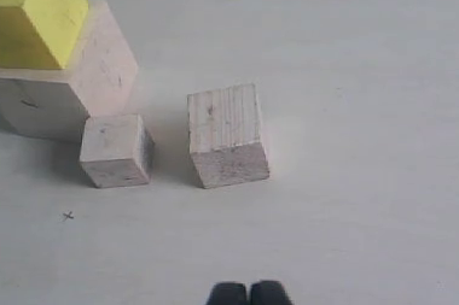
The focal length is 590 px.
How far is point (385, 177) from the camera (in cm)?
40.8
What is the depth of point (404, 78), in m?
0.447
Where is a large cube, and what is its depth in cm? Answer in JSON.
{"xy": [45, 103], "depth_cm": 43.2}
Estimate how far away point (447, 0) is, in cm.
47.9
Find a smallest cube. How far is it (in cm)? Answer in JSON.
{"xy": [117, 145], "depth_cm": 41.8}
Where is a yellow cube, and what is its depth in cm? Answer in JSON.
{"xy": [16, 3], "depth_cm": 36.0}
